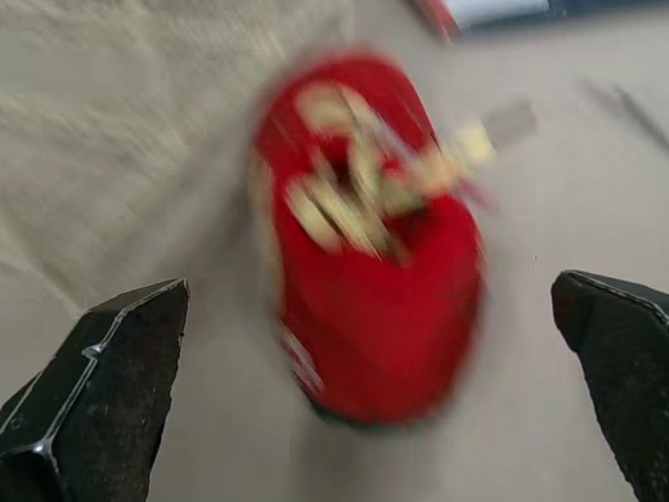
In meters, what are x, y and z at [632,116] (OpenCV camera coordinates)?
(0.139, -0.063, 0.231)

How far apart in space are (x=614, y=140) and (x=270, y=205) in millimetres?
170

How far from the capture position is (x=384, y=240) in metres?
0.126

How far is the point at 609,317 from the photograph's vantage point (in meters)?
0.083

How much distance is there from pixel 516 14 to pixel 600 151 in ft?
0.339

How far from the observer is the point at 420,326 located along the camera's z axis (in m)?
0.116

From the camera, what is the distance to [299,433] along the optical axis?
142 mm

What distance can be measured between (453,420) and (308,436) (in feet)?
0.136

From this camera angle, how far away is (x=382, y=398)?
0.121 metres

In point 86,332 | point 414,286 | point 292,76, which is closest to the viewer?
point 86,332

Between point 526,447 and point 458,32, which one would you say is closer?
point 526,447

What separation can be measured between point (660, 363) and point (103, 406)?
0.077 m

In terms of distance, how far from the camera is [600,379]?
87mm

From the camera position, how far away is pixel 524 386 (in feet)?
0.482

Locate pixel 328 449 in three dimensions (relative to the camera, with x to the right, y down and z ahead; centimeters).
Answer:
(-0.2, 5.5, 13.9)

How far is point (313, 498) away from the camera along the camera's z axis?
131 millimetres

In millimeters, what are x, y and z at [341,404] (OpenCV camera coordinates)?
(2, 39, 127)

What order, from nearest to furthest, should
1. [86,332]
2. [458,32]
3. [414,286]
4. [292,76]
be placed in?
[86,332] → [414,286] → [292,76] → [458,32]

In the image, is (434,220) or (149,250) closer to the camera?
(434,220)

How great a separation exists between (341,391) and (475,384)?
0.047m

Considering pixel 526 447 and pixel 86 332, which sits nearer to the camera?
pixel 86 332

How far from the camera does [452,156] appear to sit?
0.428 feet

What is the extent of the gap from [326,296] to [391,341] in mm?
18
